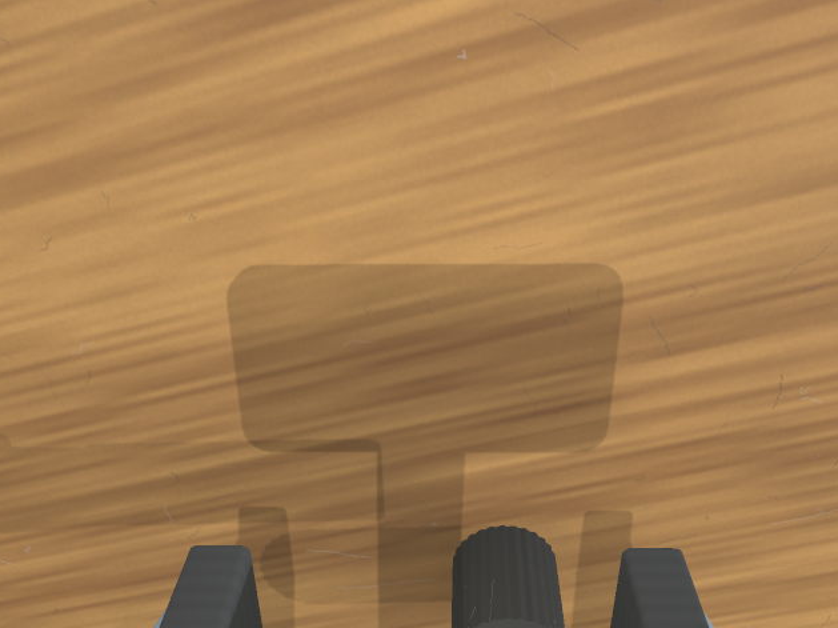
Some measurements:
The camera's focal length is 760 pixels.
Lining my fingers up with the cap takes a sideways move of 1.3 centimeters to the right.
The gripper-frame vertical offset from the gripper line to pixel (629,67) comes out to 7.6 centimeters up.
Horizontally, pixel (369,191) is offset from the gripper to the left.
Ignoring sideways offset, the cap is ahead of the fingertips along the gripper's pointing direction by 1.4 centimeters.
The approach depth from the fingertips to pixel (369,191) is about 2.9 centimeters.
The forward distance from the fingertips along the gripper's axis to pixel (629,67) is 2.8 centimeters.
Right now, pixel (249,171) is 7.3 centimeters from the gripper tips.
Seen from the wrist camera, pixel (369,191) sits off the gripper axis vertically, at 5.7 centimeters up.
